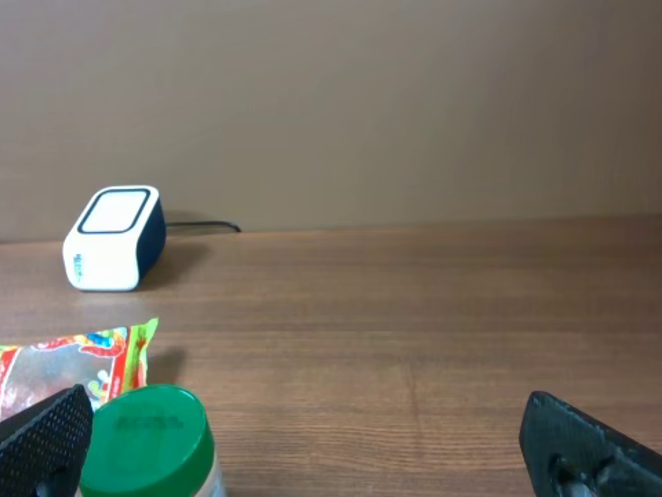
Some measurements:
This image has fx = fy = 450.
Query: What is the Euclidean distance between the green sweet bag at (21, 380) and the point at (501, 407)?
Result: 33.8 cm.
Query: Distance from the point at (459, 184) to the point at (624, 47)?
Result: 23.5 cm.
Query: In this photo, does the green sweet bag at (21, 380) lie less than 20 cm from the point the shot was taken from? (yes/no)
Result: No.
